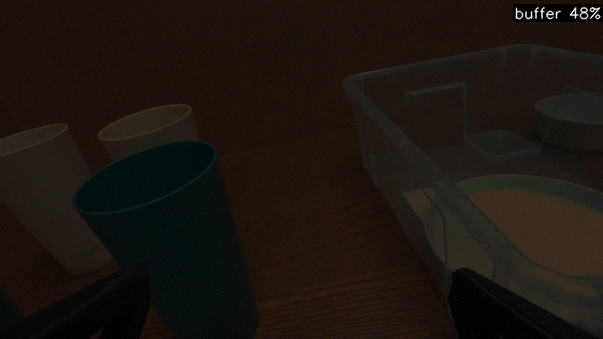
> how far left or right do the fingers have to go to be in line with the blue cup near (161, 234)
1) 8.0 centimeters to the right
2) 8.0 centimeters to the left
2
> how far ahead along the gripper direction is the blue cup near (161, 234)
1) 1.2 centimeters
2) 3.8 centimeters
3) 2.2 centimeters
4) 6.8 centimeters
4
